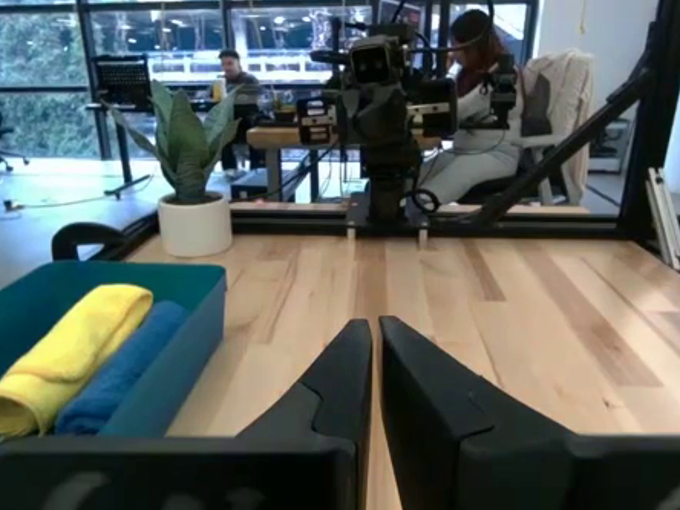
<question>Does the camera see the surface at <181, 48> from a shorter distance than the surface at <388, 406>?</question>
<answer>No.</answer>
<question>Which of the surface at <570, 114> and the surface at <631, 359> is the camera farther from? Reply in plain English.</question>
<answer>Measured from the camera, the farther of the surface at <570, 114> and the surface at <631, 359> is the surface at <570, 114>.</answer>
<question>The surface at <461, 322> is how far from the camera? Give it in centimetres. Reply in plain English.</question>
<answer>The camera is separated from the surface at <461, 322> by 51.4 centimetres.</answer>
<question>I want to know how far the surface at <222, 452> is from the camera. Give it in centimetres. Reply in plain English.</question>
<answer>The surface at <222, 452> has a depth from the camera of 3.5 centimetres.</answer>
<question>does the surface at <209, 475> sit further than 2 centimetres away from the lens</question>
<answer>Yes.</answer>
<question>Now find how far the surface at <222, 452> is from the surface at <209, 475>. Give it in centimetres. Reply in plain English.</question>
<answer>As the crow flies, the surface at <209, 475> to the surface at <222, 452> is 0.2 centimetres.</answer>
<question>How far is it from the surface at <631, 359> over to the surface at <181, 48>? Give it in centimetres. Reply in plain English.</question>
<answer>The straight-line distance between the surface at <631, 359> and the surface at <181, 48> is 418.3 centimetres.</answer>
